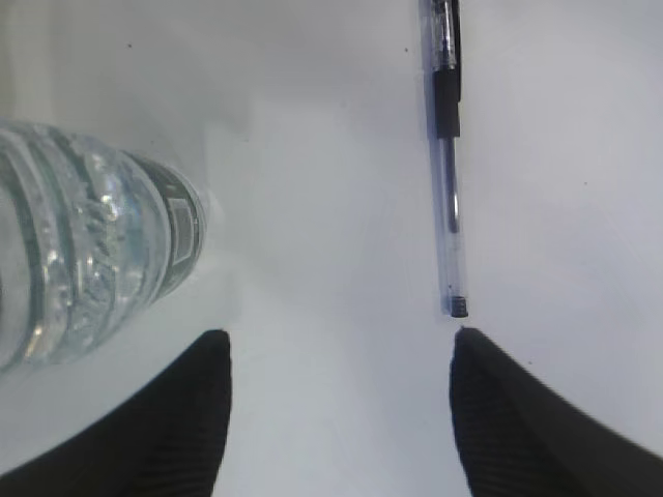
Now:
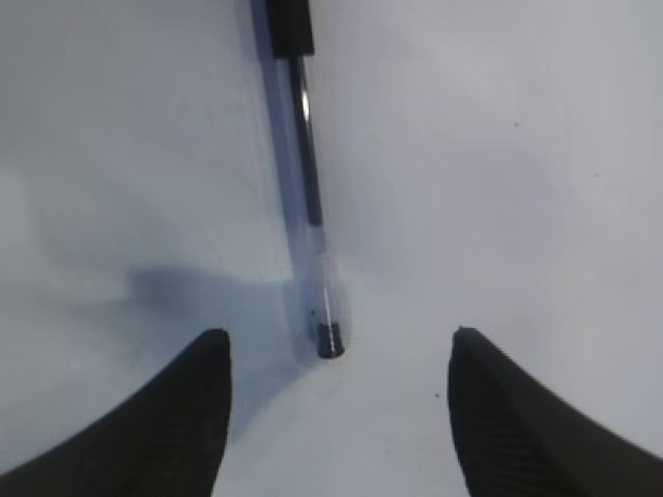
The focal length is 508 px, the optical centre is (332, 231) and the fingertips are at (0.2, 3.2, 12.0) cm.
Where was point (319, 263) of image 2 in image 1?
[455, 257]
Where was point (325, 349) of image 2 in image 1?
[455, 312]
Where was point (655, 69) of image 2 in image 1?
out of view
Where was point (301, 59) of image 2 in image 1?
[453, 139]
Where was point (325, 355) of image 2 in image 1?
[454, 315]
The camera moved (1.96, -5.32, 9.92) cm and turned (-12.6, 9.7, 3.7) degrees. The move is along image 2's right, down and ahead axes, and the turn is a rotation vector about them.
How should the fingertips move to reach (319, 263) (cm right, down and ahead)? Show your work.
Match in image 1: (455, 257)
Lens distortion: small
With the camera's turn undone = (455, 257) rotated by (12.6, -9.7, -3.7) degrees = (365, 140)
Disparity in y = 140 − 263 = -123 px
Pixels from centre = 140 − 231 = -91 px
Depth = (focal length × move down − pixels from centre × move ahead) ÷ disparity = (508 × (-5.32) − (-91) × 9.92) ÷ (-123) = (-2702.56 − (-902.72)) ÷ (-123) = -1799.84 ÷ (-123) = 14.6 cm
Right of the camera = (x − centre x) × depth ÷ focal length = (319 − 332) × 14.6 ÷ 508 = -0.4 cm
Down from the camera = (y − centre y) × depth ÷ focal length = (263 − 231) × 14.6 ÷ 508 = 0.9 cm
From the fingertips = (right, down, depth) − fingertips = (-0.4, 0.9, 14.6) − (0.2, 3.2, 12.0) = (-0.6, -2.3, 2.6) cm
Is that point where the fingertips would close? no
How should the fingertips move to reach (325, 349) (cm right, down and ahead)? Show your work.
Match in image 1: (455, 312)
Lens distortion: small
With the camera's turn undone = (455, 312) rotated by (12.6, -9.7, -3.7) degrees = (367, 194)
Disparity in y = 194 − 349 = -155 px
Pixels from centre = 194 − 231 = -37 px
Depth = (focal length × move down − pixels from centre × move ahead) ÷ disparity = (508 × (-5.32) − (-37) × 9.92) ÷ (-155) = (-2702.56 − (-367.04)) ÷ (-155) = -2335.52 ÷ (-155) = 15.1 cm
Right of the camera = (x − centre x) × depth ÷ focal length = (325 − 332) × 15.1 ÷ 508 = -0.2 cm
Down from the camera = (y − centre y) × depth ÷ focal length = (349 − 231) × 15.1 ÷ 508 = 3.5 cm
From the fingertips = (right, down, depth) − fingertips = (-0.2, 3.5, 15.1) − (0.2, 3.2, 12.0) = (-0.4, 0.3, 3.1) cm
Is that point where the fingertips would close? no
